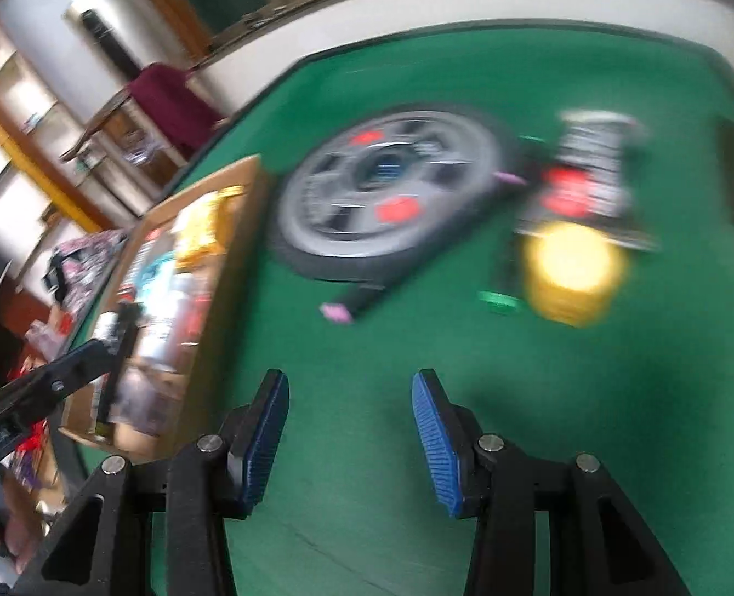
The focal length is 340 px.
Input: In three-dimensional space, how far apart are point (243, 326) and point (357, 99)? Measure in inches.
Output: approx. 12.6 in
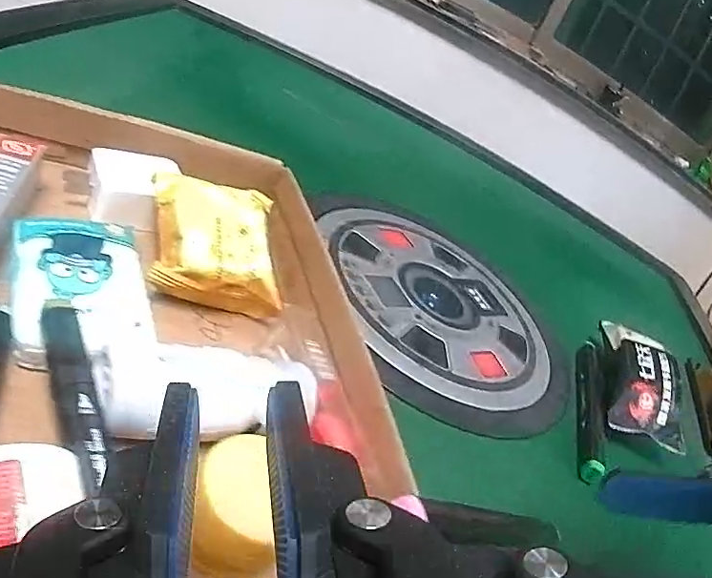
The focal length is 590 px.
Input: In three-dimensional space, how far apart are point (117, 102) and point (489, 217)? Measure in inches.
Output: approx. 14.2 in
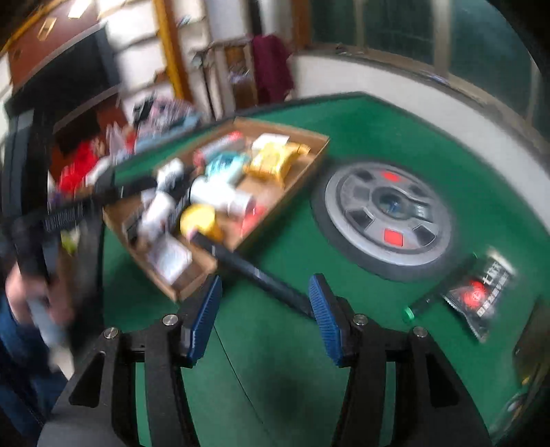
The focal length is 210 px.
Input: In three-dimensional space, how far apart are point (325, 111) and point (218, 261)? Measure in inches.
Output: approx. 18.8 in
